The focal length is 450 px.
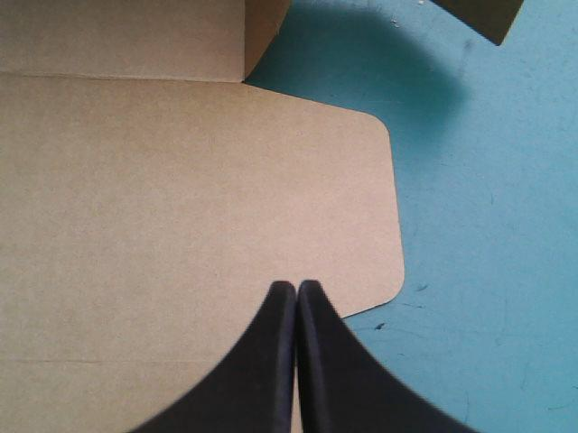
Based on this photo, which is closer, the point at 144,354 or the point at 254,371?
the point at 254,371

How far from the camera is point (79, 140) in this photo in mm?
280

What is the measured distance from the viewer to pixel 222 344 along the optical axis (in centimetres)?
23.3

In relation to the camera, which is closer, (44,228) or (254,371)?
(254,371)

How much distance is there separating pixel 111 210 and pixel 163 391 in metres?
0.105

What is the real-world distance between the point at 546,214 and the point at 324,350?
237mm

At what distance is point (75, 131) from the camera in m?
0.283

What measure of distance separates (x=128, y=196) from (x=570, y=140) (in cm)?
27.9

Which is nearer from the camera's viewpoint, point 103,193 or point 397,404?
point 397,404

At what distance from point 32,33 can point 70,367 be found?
22.7 cm

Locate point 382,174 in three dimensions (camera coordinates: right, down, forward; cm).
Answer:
(5.9, -1.3, 27.7)

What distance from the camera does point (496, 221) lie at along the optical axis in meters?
0.266

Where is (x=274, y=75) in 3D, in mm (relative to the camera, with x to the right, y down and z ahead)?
(-9, -82, 306)

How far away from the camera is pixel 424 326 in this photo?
240 millimetres

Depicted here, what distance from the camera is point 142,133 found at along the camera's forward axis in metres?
0.284

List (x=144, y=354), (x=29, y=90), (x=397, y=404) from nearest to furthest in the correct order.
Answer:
(x=397, y=404)
(x=144, y=354)
(x=29, y=90)

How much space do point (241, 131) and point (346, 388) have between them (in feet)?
0.756

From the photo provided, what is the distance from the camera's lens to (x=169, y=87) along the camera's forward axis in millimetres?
299

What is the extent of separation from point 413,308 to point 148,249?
0.150 m

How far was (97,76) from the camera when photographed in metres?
0.301

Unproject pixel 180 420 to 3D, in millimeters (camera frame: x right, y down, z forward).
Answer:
(-15, 31, 62)

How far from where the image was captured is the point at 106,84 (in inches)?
11.76

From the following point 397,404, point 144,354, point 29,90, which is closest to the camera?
point 397,404
